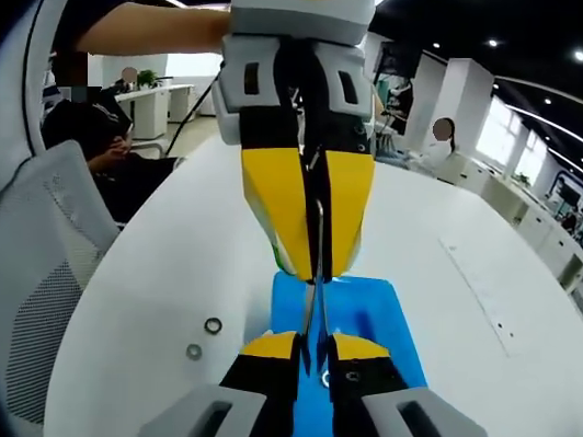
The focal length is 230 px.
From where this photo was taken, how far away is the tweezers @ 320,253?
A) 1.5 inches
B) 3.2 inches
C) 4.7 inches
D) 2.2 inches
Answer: B
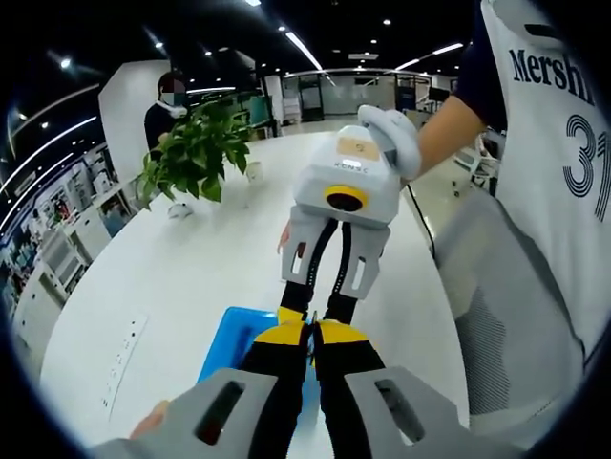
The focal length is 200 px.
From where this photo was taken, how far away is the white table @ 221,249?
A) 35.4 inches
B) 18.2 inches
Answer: B
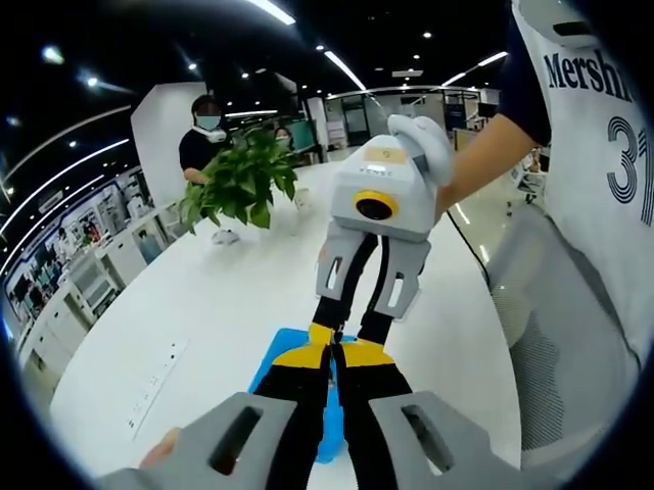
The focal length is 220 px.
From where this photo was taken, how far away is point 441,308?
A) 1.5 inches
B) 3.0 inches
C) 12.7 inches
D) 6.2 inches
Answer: C
